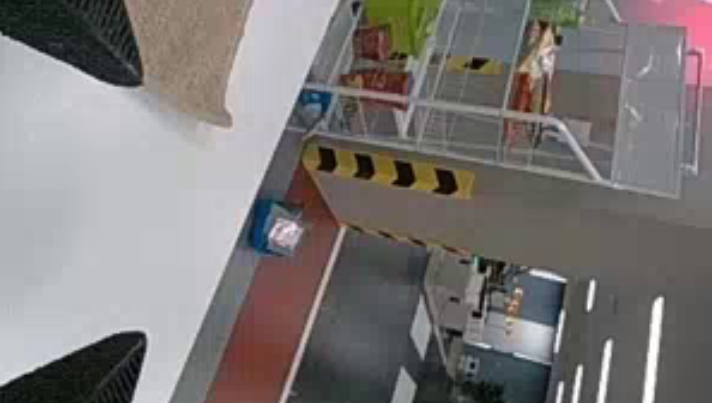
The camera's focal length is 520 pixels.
1. what is distance of the point at (475, 56) to the camera
[A] 1.45 meters
[B] 2.50 meters
[C] 0.85 meters
B
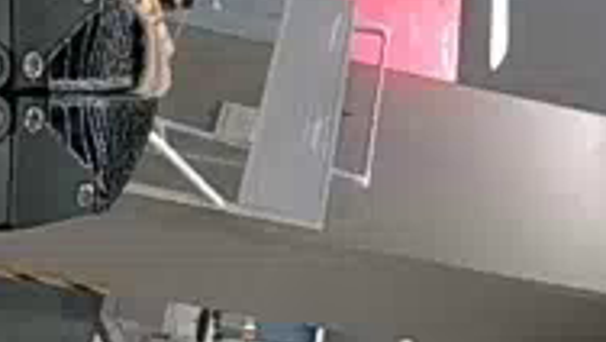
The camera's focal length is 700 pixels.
2. what is distance of the point at (311, 285) to the camera
[A] 5.08 meters
[B] 0.53 meters
[C] 1.13 meters
[D] 2.40 meters
D
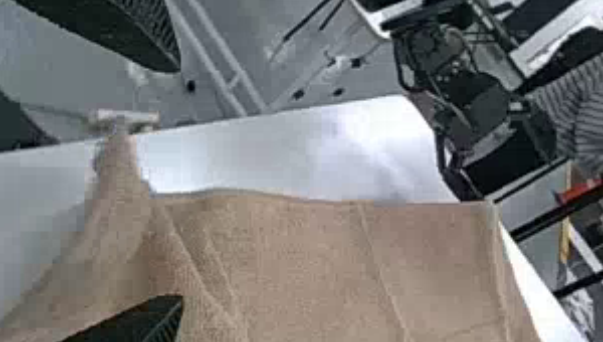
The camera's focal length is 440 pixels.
3. what is distance of the point at (195, 200) to the camera
[A] 0.19 meters
[B] 0.62 meters
[C] 0.34 meters
[D] 1.13 meters
C
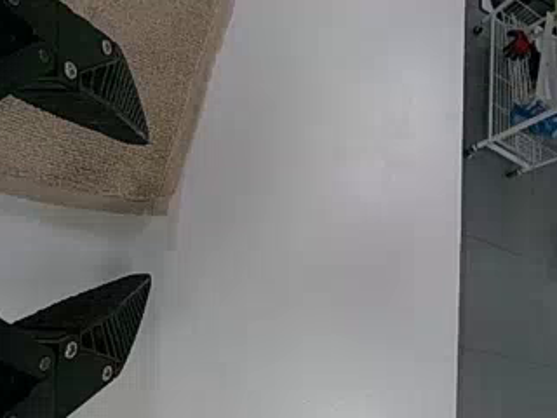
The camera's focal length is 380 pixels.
4. what is distance of the point at (429, 303) to the camera
[A] 0.43 meters
[B] 0.27 meters
[C] 0.17 meters
[D] 0.69 meters
B
